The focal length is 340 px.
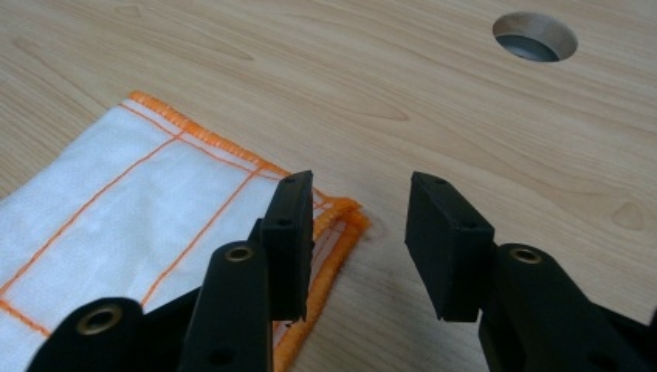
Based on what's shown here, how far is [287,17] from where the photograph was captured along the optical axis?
8.66 inches

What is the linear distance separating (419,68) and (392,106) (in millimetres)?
34

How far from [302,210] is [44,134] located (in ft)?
0.555

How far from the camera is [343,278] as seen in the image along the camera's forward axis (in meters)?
0.133

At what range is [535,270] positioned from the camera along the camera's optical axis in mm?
64

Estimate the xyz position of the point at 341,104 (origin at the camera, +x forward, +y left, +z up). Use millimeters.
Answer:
(180, -7, 43)

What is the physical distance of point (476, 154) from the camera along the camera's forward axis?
163 mm

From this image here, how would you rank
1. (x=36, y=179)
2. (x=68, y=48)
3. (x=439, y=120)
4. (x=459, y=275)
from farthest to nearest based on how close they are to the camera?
(x=68, y=48) → (x=439, y=120) → (x=36, y=179) → (x=459, y=275)

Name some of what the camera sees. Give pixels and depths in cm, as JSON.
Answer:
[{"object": "cloth", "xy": [138, 202], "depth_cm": 13.5}]

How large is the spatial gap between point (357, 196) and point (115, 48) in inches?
7.01

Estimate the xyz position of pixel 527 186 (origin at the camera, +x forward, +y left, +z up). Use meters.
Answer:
(0.153, -0.091, -0.001)

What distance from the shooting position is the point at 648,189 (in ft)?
0.497

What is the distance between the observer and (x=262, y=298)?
0.058 meters

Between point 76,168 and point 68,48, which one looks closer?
point 76,168

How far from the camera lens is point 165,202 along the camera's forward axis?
136 millimetres

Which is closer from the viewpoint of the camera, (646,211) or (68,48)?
(646,211)

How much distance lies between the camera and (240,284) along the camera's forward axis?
6.2 centimetres

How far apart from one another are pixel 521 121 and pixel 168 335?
0.181 m
